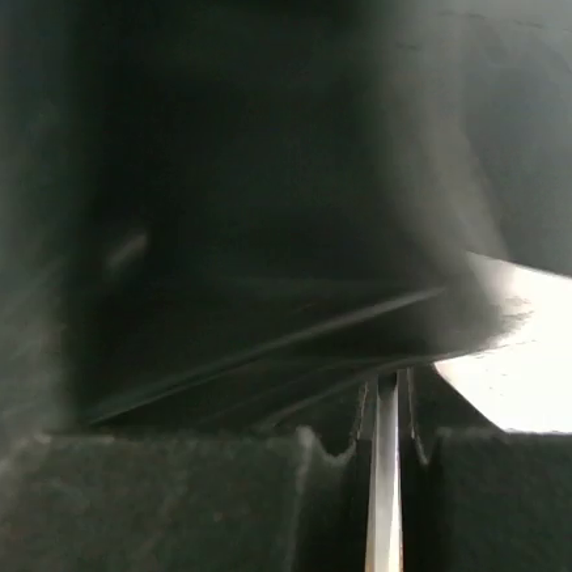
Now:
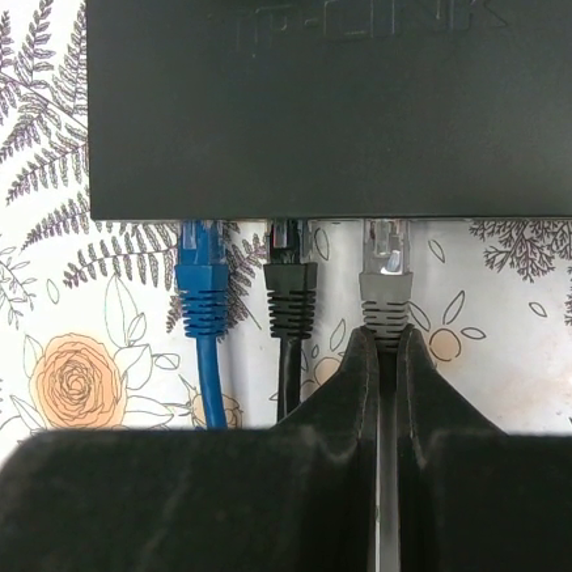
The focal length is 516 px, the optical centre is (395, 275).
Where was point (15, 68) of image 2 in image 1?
out of view
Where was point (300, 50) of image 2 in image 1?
out of view
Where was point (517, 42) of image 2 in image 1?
out of view
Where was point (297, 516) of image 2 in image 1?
on the gripper
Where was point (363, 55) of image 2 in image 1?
out of view
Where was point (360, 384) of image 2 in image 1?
on the gripper
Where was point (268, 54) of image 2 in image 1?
out of view
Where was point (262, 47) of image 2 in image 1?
out of view
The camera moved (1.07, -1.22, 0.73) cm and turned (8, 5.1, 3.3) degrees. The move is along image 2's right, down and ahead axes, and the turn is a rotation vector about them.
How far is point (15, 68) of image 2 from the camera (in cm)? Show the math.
Same point in image 1: out of view, so can't triangulate
Estimated depth: about 18.3 cm
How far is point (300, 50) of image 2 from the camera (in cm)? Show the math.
Same point in image 1: out of view, so can't triangulate
Estimated depth: about 12.9 cm
